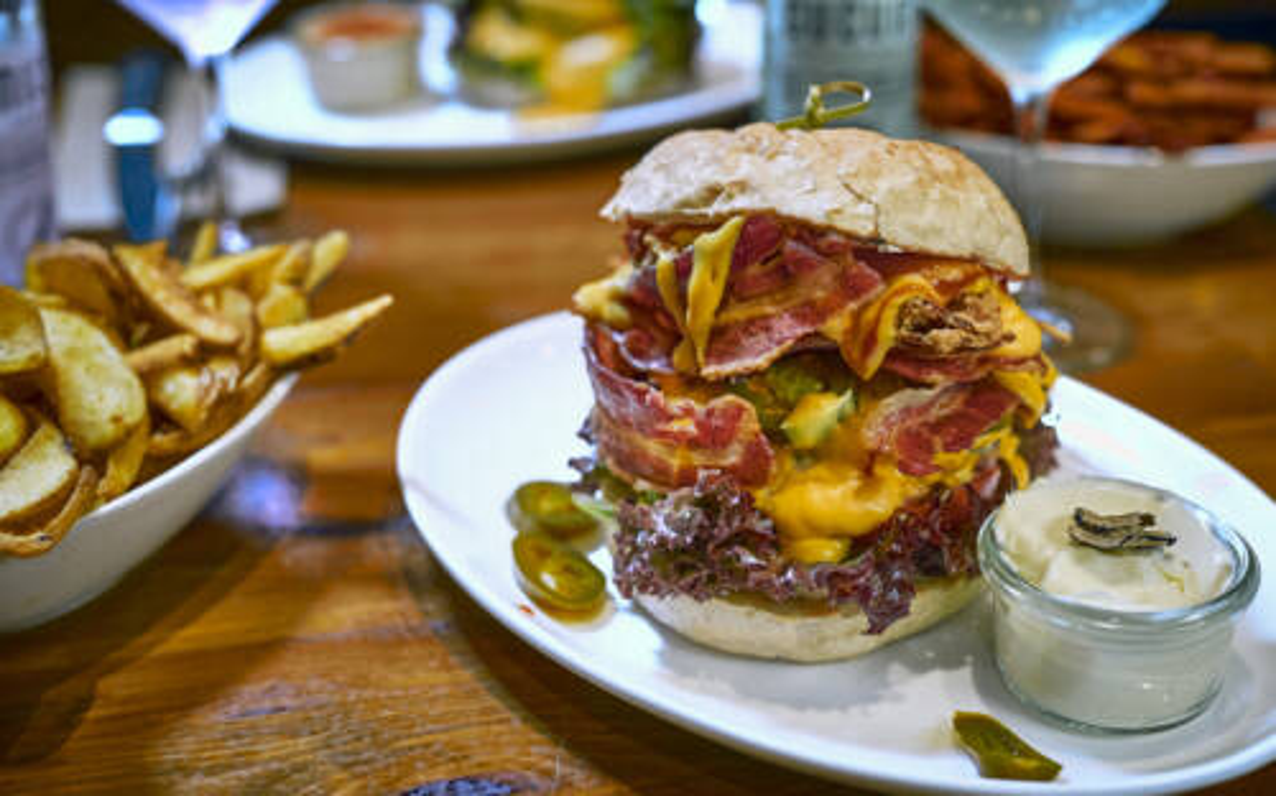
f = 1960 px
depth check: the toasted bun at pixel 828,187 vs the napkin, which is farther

The napkin

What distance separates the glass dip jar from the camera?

48.3cm

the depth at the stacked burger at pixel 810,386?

53.7cm

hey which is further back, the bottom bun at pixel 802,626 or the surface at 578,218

The surface at 578,218

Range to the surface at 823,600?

52.5cm

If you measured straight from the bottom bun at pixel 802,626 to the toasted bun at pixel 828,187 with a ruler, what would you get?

11.7cm

